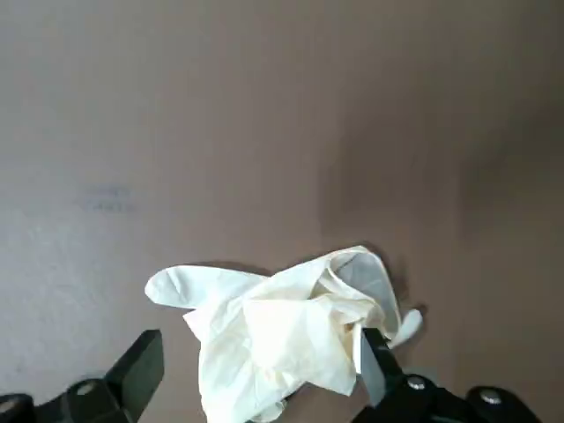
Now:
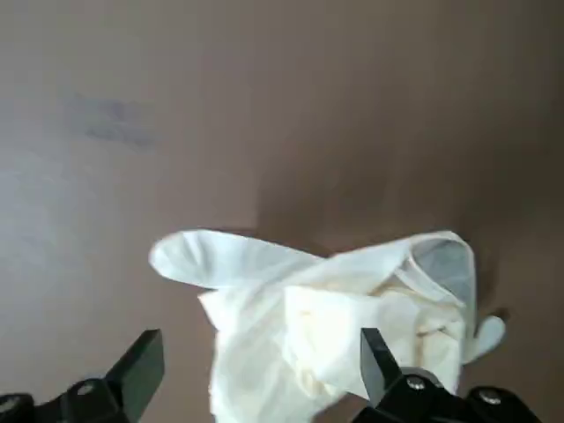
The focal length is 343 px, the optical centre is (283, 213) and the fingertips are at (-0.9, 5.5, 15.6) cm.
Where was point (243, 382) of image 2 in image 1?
[221, 379]
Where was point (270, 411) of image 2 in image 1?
[244, 401]
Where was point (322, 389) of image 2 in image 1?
[283, 380]
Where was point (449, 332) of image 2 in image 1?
[367, 322]
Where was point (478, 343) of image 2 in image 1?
[401, 331]
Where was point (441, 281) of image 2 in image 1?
[360, 284]
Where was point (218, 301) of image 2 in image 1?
[196, 318]
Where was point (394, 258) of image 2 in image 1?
[317, 271]
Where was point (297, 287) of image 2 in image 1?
[250, 300]
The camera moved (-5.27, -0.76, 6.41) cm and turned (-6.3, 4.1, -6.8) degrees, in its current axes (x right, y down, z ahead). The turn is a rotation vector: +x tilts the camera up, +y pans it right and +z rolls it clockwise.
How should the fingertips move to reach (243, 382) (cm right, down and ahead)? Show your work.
Match in image 1: (221, 379)
Lens distortion: small
With the camera's turn undone = (221, 379) rotated by (6.3, -4.1, 6.8) degrees = (182, 328)
Parallax in x = 182 - 243 = -61 px
Pixels from centre = 182 - 283 = -101 px
Depth = (focal length × move right - pixels from centre × move ahead) / parallax = (343 × (-5.27) - (-101) × 6.41) / (-61) = (-1807.61 - (-647.41)) / (-61) = -1160.2 / (-61) = 19.0 cm
Right of the camera = (x - centre x) × depth / focal length = (243 - 283) × 19.0 / 343 = -2.2 cm
Down from the camera = (y - centre y) × depth / focal length = (382 - 213) × 19.0 / 343 = 9.4 cm
From the fingertips = (right, down, depth) - fingertips = (-2.2, 9.4, 19.0) - (-0.9, 5.5, 15.6) = (-1.3, 3.9, 3.4) cm
Is that point where the fingertips would close? no
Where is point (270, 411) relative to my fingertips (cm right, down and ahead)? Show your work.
Match in image 1: (244, 401)
Lens distortion: small
With the camera's turn undone = (244, 401) rotated by (6.3, -4.1, 6.8) degrees = (202, 350)
Parallax in x = 202 - 270 = -68 px
Pixels from centre = 202 - 283 = -81 px
Depth = (focal length × move right - pixels from centre × move ahead) / parallax = (343 × (-5.27) - (-81) × 6.41) / (-68) = (-1807.61 - (-519.21)) / (-68) = -1288.4 / (-68) = 18.9 cm
Right of the camera = (x - centre x) × depth / focal length = (270 - 283) × 18.9 / 343 = -0.7 cm
Down from the camera = (y - centre y) × depth / focal length = (411 - 213) × 18.9 / 343 = 10.9 cm
From the fingertips = (right, down, depth) - fingertips = (-0.7, 10.9, 18.9) - (-0.9, 5.5, 15.6) = (0.2, 5.4, 3.3) cm
Is that point where the fingertips would close? no
